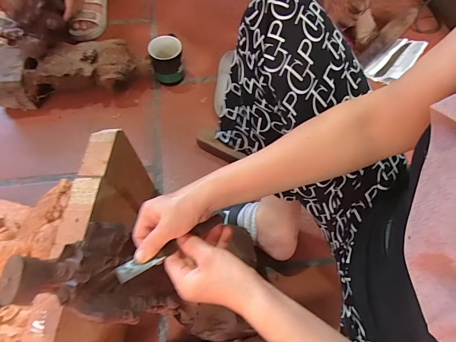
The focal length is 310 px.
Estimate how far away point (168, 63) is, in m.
0.765
